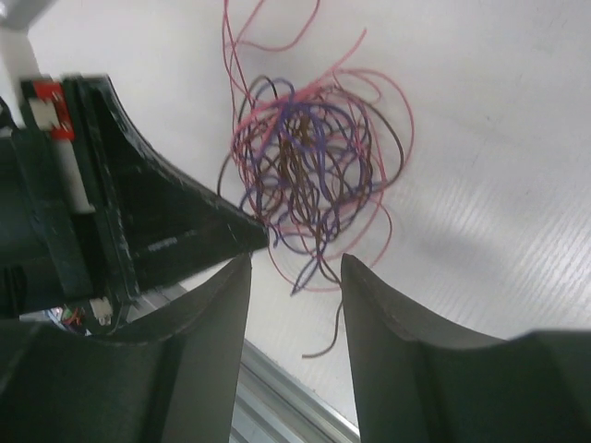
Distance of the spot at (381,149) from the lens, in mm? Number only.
250

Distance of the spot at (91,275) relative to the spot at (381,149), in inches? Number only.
7.5

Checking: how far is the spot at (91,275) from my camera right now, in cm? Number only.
15.3

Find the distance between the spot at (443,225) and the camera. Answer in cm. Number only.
23.1

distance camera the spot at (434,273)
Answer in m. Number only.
0.233

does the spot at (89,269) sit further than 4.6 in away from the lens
yes

